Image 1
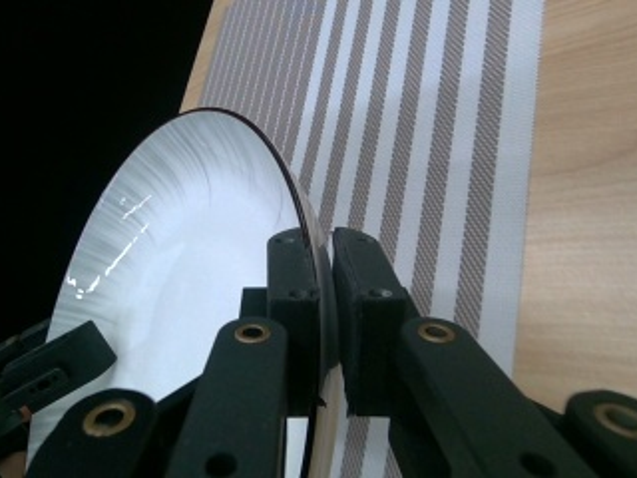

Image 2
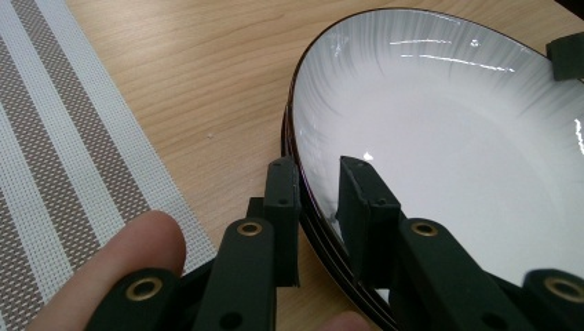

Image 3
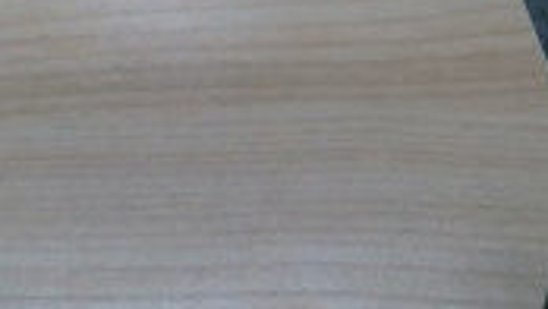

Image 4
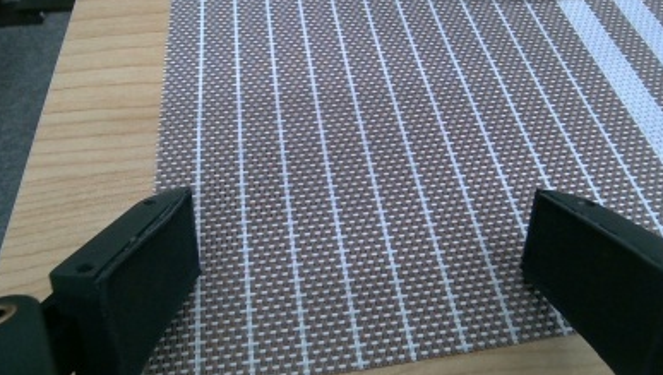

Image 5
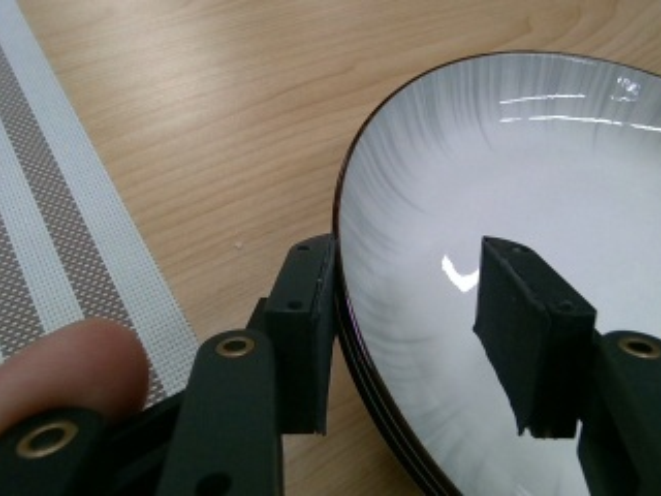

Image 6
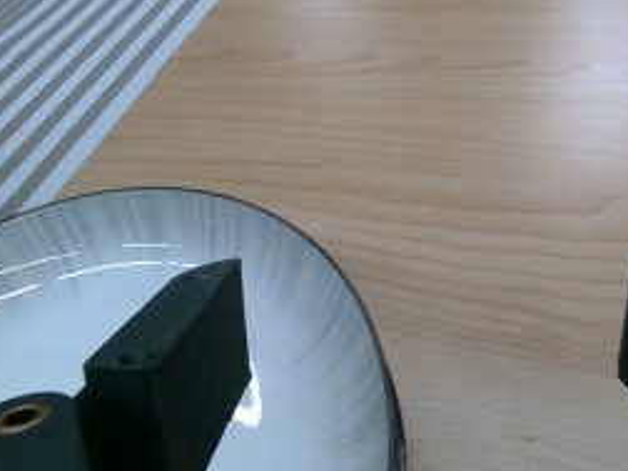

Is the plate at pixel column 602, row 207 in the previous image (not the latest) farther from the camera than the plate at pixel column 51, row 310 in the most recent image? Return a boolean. false
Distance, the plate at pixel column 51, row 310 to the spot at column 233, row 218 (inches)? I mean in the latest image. 2.8
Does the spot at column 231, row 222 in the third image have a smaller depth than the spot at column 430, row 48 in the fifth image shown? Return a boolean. true
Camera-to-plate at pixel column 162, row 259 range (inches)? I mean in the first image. 8.0
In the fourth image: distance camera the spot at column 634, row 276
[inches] 2.5
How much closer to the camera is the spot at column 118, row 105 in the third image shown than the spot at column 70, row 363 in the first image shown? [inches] 2.3
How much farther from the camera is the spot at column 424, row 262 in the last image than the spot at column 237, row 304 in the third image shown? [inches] 4.2
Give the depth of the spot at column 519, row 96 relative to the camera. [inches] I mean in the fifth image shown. 6.7
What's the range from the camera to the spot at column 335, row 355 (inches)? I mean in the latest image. 6.0
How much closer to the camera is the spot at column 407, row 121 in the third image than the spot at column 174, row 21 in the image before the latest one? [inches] 4.6
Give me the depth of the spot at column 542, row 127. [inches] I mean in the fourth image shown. 4.7
